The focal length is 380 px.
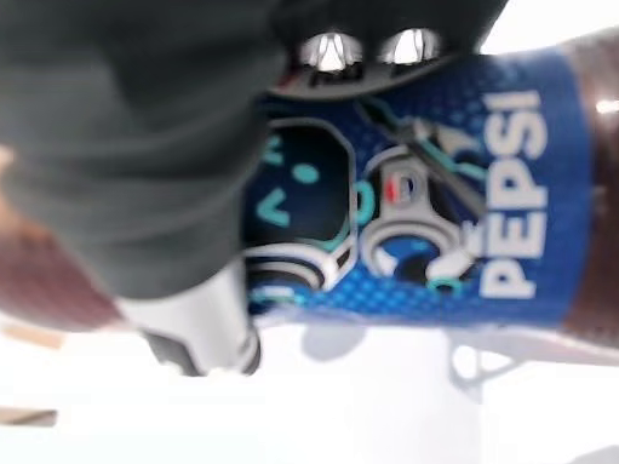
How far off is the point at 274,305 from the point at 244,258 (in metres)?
0.01

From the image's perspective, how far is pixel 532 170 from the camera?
2.54 inches

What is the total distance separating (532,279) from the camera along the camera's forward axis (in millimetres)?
70

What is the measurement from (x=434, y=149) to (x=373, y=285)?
0.03 metres

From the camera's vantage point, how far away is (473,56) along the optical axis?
0.08m

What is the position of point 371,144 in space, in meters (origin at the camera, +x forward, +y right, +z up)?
(0.070, 0.011, 0.016)

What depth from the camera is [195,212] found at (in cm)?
5.7

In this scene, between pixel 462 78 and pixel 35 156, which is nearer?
pixel 35 156

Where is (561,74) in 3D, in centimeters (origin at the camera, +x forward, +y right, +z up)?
(6.9, 4.4, 2.7)

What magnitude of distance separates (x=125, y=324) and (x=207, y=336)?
0.110 feet

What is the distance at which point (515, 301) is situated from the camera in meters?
0.07

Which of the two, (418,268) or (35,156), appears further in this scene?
(418,268)

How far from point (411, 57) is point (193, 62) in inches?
2.04

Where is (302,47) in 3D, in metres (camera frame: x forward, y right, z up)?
(0.083, -0.002, 0.039)

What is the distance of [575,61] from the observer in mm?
71

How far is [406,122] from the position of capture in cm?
7.0

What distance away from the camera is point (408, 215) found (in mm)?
68

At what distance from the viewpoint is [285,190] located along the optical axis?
71 millimetres

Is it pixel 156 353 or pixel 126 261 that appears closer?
pixel 126 261

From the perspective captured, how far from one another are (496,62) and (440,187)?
29 mm

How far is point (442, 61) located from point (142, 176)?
0.203 feet
